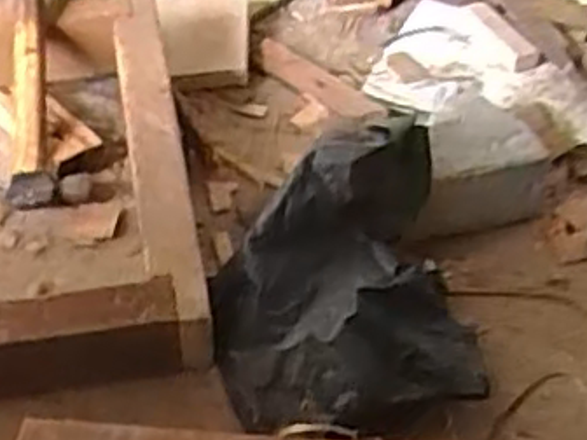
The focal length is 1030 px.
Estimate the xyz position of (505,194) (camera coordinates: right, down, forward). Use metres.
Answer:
(0.167, -0.019, 0.822)

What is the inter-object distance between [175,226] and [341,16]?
1.418ft

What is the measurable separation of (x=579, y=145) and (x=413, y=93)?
15.6 cm

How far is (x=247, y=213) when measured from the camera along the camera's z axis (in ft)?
2.753

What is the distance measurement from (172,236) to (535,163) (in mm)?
291

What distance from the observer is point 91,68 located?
91.9cm

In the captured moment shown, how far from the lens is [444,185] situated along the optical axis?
31.30 inches

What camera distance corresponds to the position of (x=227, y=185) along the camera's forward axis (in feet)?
2.844

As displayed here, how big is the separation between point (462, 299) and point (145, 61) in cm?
32.8

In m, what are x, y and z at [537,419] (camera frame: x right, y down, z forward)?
(0.164, 0.135, 0.694)

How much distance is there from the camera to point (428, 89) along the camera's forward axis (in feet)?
3.104

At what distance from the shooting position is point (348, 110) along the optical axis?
0.933 m

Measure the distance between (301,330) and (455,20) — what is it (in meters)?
0.501

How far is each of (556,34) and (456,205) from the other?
0.901ft

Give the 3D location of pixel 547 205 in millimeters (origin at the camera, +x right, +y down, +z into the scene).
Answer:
(206, -11, 850)

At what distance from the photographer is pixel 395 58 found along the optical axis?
39.44 inches

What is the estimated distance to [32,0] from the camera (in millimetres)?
868

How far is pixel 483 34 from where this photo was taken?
1058 millimetres
